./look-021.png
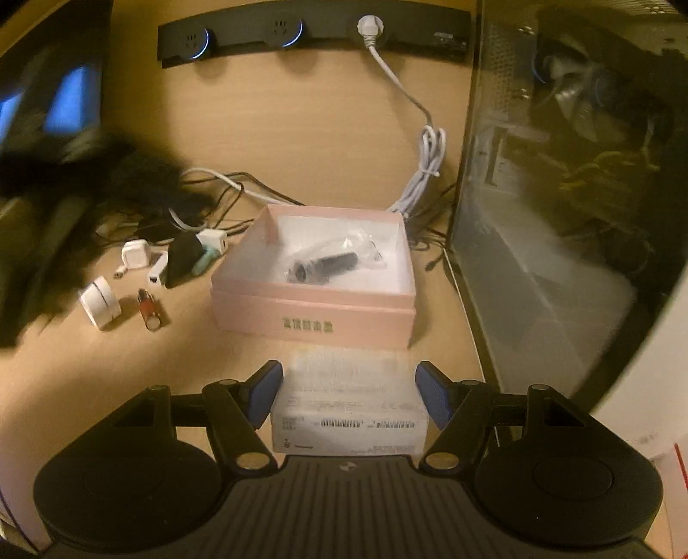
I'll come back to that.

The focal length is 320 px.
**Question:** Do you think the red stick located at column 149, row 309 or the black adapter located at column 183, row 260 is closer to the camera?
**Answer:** red stick

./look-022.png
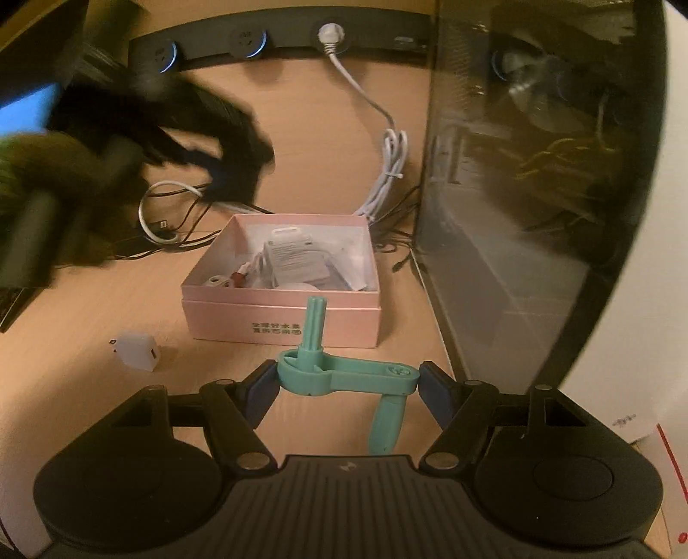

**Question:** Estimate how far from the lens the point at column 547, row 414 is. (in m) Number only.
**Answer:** 0.073

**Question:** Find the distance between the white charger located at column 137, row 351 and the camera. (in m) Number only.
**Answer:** 0.262

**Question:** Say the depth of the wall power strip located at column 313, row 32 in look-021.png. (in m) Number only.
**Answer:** 0.347

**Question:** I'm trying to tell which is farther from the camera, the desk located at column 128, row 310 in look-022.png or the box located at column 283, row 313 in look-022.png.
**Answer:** desk

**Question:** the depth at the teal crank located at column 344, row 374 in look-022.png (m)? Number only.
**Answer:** 0.117

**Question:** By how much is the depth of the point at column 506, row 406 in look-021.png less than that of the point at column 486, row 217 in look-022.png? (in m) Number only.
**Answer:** 0.163

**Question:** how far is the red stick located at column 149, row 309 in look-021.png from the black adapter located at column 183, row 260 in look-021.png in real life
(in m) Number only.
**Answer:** 0.096

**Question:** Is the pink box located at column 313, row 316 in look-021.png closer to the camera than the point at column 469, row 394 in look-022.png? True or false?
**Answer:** False.

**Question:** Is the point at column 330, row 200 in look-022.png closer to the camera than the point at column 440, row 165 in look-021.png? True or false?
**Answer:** False.

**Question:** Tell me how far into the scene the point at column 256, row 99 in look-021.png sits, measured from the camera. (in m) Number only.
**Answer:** 0.429

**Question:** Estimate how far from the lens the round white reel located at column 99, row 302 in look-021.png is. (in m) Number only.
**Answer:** 0.289

